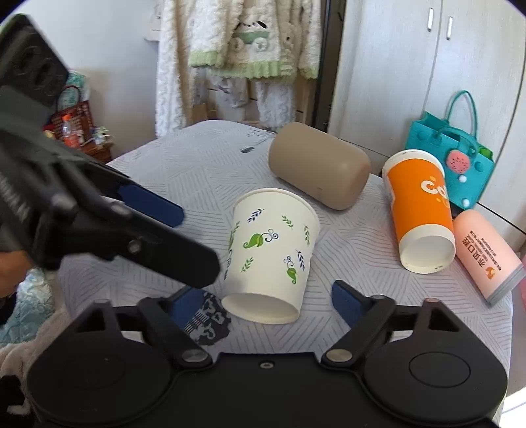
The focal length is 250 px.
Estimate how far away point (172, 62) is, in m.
0.695
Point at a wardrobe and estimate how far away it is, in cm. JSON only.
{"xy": [408, 54], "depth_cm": 57.9}
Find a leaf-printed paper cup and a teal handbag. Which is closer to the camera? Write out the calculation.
Leaf-printed paper cup: at (274, 232), depth ≈ 14.7 cm
Teal handbag: at (468, 164), depth ≈ 50.7 cm
Compare the depths: 14.7 < 50.7
Closer to the camera: leaf-printed paper cup
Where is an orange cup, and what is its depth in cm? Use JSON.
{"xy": [413, 174], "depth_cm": 23.2}
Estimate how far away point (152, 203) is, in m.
0.176
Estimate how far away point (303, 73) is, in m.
0.784
